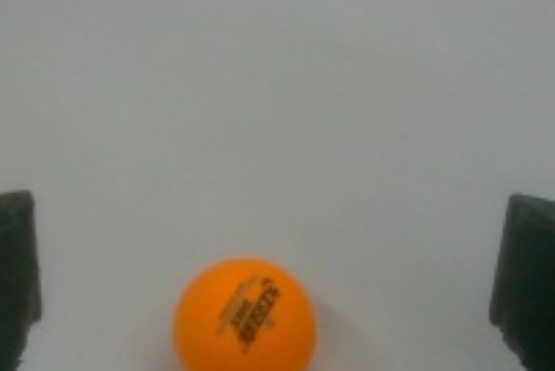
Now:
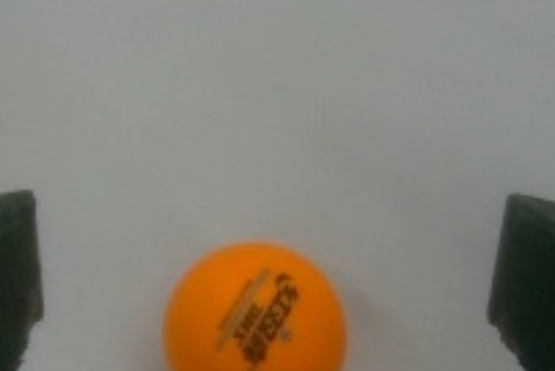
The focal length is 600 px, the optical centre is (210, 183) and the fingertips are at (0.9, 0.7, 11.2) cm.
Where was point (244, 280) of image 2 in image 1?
[238, 282]
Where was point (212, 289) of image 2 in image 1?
[213, 290]
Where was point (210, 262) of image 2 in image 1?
[210, 270]
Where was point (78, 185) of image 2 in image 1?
[85, 213]
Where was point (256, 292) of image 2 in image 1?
[247, 291]
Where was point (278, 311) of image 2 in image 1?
[264, 305]
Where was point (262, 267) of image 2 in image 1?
[252, 274]
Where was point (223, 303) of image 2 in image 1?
[223, 299]
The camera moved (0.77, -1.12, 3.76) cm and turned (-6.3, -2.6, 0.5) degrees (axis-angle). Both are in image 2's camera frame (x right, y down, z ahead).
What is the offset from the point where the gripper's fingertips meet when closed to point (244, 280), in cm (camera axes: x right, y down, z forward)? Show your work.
Same point in image 1: (238, 282)
Lens distortion: small
Corrected for the turn = (238, 282) rotated by (6.3, 2.6, -0.5) degrees = (265, 215)
Disparity in y = 215 - 280 = -65 px
Pixels from centre = 215 - 183 = 32 px
Depth = (focal length * move down - pixels from centre * move ahead) / disparity = (600 * (-1.12) - 32 * 3.76) / (-65) = (-672 - 120.32) / (-65) = -792.32 / (-65) = 12.2 cm
Right of the camera = (x - centre x) * depth / focal length = (244 - 210) * 12.2 / 600 = 0.7 cm
Down from the camera = (y - centre y) * depth / focal length = (280 - 183) * 12.2 / 600 = 2.0 cm
From the fingertips = (right, down, depth) - fingertips = (0.7, 2.0, 12.2) - (0.9, 0.7, 11.2) = (-0.2, 1.3, 1.0) cm
Between the fingers? maybe
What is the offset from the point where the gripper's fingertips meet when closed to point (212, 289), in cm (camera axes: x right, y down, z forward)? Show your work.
Same point in image 1: (213, 290)
Lens distortion: small
Corrected for the turn = (213, 290) rotated by (6.3, 2.6, -0.5) degrees = (241, 223)
Disparity in y = 223 - 289 = -66 px
Pixels from centre = 223 - 183 = 40 px
Depth = (focal length * move down - pixels from centre * move ahead) / disparity = (600 * (-1.12) - 40 * 3.76) / (-66) = (-672 - 150.4) / (-66) = -822.4 / (-66) = 12.5 cm
Right of the camera = (x - centre x) * depth / focal length = (212 - 210) * 12.5 / 600 = 0.0 cm
Down from the camera = (y - centre y) * depth / focal length = (289 - 183) * 12.5 / 600 = 2.2 cm
From the fingertips = (right, down, depth) - fingertips = (0.0, 2.2, 12.5) - (0.9, 0.7, 11.2) = (-0.9, 1.5, 1.3) cm
Between the fingers? no
